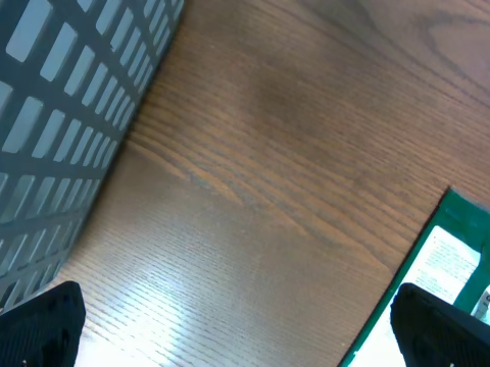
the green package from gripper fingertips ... 33 cm
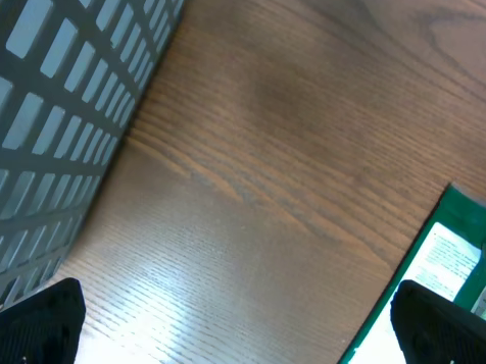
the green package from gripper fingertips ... 33 cm
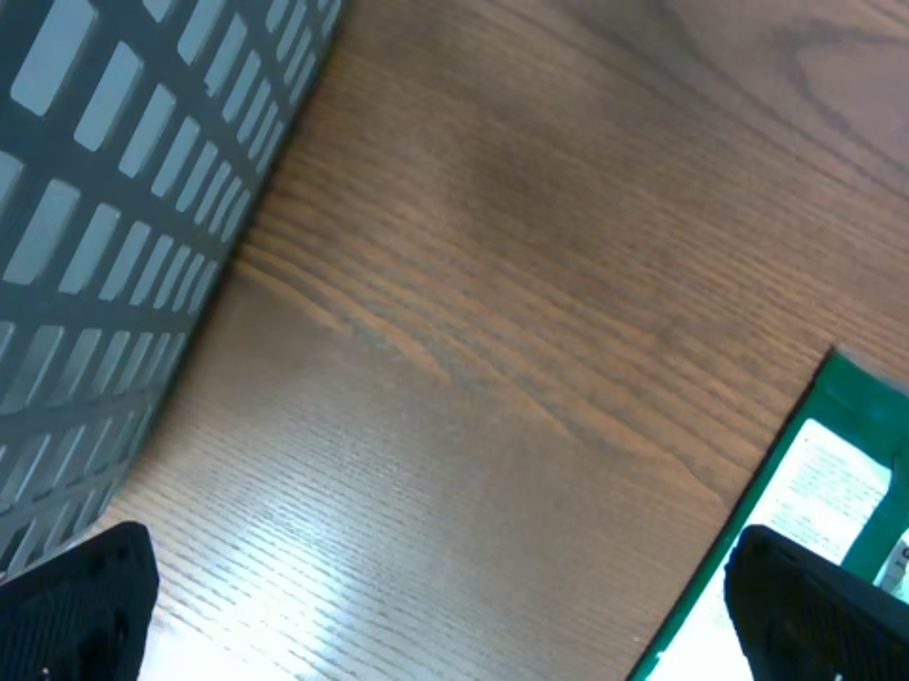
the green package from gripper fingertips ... 33 cm
